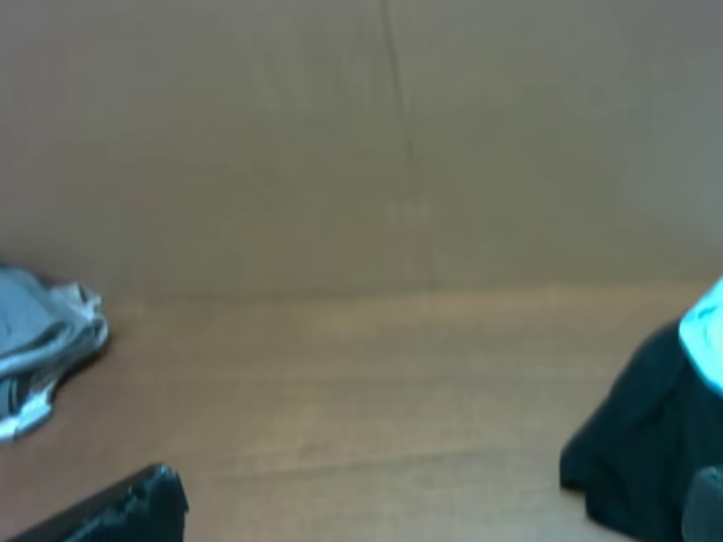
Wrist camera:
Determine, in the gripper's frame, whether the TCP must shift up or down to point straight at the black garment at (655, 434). down
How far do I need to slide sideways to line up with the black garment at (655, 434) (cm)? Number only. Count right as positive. 19.6
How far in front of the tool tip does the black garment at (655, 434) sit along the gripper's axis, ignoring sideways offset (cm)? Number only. 31.5
